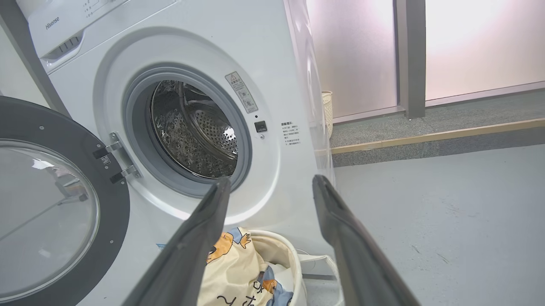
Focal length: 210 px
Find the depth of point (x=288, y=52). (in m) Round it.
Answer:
0.35 m
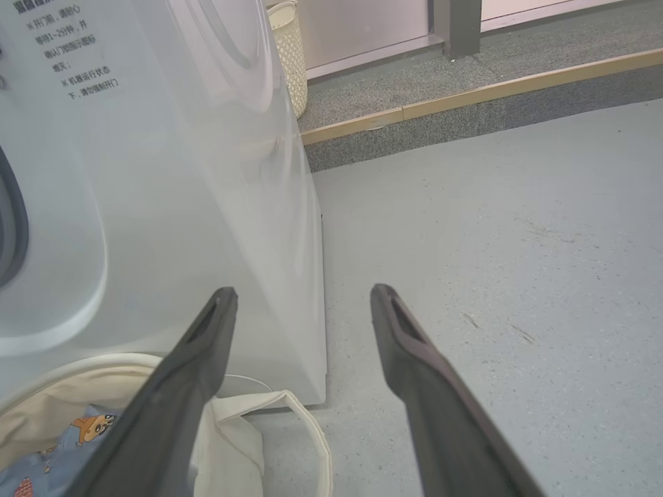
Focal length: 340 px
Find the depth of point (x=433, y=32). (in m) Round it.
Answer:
1.06 m
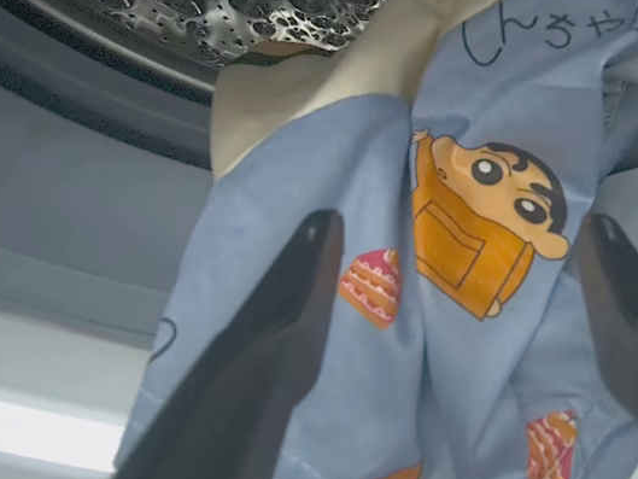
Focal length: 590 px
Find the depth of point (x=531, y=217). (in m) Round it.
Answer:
0.12 m
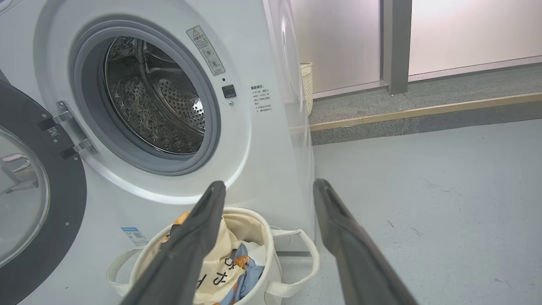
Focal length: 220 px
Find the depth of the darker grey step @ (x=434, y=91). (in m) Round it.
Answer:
1.10 m
